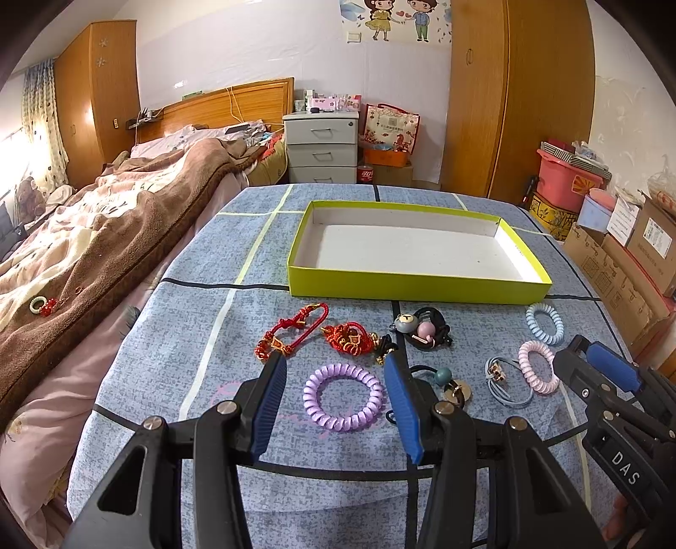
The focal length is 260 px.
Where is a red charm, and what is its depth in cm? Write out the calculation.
Pixel: (271, 342)
Opposite edges: (261, 360), (318, 303)
Size in pixels = sqrt((318 - 261)^2 + (360 - 303)^2) = 81 px
True size: about 6.6 cm
Distance from the camera = focal length * true size / size in pixels = 260 * 6.6 / 81 = 21.2 cm
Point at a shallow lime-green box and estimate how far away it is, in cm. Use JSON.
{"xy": [360, 250], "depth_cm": 29.3}
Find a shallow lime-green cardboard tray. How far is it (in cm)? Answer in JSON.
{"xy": [306, 281], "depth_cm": 22.6}
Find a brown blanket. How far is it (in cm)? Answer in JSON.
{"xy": [153, 202], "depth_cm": 53.9}
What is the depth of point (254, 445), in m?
0.064
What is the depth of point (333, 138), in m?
1.186
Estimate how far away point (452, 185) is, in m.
1.418
